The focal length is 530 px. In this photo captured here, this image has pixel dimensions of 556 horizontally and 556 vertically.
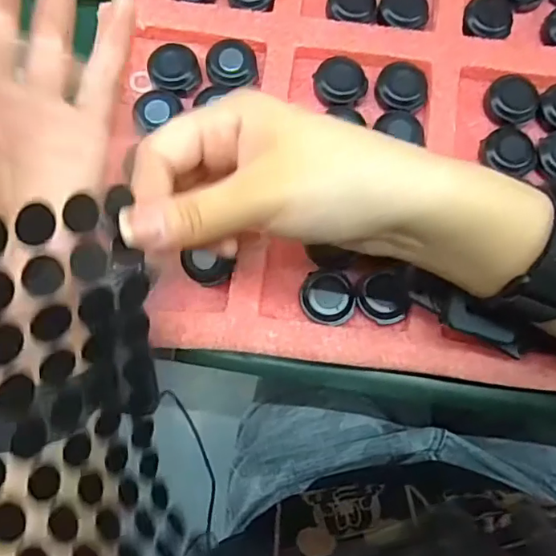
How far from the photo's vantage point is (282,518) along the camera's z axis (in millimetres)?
322

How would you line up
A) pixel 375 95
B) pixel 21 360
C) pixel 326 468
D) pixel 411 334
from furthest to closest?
1. pixel 326 468
2. pixel 375 95
3. pixel 411 334
4. pixel 21 360

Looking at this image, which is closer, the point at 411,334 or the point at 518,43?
the point at 411,334

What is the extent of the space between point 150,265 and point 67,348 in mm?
41

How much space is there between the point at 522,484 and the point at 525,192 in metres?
0.325

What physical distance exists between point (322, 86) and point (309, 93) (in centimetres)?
1.5

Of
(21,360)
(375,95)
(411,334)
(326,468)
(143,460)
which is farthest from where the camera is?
(326,468)

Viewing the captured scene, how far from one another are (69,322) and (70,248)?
2.3 centimetres

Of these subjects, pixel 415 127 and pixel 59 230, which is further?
pixel 415 127

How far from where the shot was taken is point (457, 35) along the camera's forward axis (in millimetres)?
316

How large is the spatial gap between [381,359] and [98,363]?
0.150 metres

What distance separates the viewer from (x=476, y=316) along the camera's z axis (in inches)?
9.26

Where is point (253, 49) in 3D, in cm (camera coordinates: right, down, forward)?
(-1.4, -13.6, 31.6)

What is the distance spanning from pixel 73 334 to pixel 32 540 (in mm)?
57

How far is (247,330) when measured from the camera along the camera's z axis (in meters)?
0.279

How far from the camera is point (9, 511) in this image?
144mm

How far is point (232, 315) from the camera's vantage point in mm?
282

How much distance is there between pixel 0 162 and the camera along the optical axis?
0.609 ft

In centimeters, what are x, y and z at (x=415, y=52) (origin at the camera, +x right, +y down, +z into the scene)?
(8.1, -13.3, 31.2)

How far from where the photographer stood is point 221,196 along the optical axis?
179mm

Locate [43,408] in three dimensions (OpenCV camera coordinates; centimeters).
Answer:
(-6.9, 3.8, 15.8)

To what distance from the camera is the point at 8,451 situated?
0.476 feet
